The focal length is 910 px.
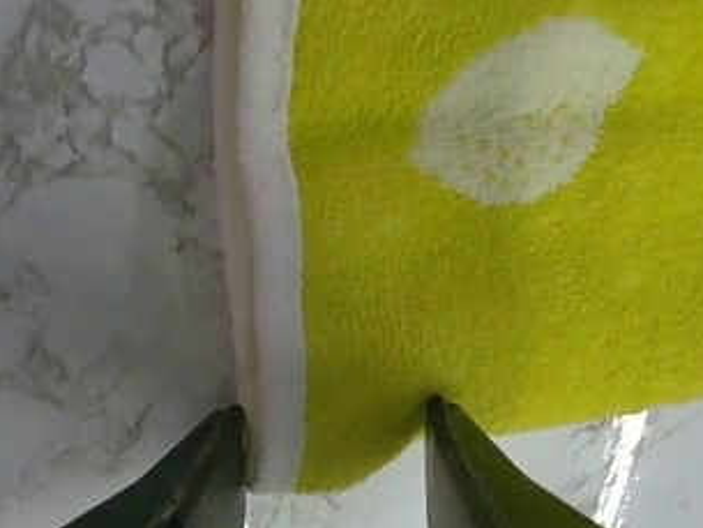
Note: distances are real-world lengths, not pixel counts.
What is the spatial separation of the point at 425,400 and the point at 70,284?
0.060 meters

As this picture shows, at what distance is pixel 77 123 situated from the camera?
11.8cm

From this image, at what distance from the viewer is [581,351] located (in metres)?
0.157

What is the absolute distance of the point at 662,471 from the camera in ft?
0.678

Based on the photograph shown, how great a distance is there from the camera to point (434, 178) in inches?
5.39

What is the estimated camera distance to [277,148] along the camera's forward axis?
12.4cm

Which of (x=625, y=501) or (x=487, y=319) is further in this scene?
(x=625, y=501)

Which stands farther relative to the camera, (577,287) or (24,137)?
(577,287)

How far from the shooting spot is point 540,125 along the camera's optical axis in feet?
0.463

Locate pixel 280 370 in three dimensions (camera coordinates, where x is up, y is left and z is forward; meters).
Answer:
(-0.016, 0.011, 0.137)

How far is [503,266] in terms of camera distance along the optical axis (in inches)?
5.75

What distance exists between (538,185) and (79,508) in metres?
0.091

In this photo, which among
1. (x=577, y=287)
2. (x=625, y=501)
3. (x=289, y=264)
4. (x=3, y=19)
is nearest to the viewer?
(x=3, y=19)

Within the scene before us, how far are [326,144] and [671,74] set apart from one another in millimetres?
59

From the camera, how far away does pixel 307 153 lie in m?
0.127

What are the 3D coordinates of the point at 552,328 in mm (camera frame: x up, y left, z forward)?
(-11, -34, 153)

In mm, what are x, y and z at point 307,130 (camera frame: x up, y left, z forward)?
(18, 6, 126)

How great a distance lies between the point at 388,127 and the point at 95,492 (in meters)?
0.075

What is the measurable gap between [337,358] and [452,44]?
4.9 cm

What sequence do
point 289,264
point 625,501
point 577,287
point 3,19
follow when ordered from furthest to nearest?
point 625,501, point 577,287, point 289,264, point 3,19

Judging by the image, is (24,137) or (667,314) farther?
(667,314)

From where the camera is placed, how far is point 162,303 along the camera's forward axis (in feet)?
0.443

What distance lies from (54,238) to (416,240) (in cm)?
5.3
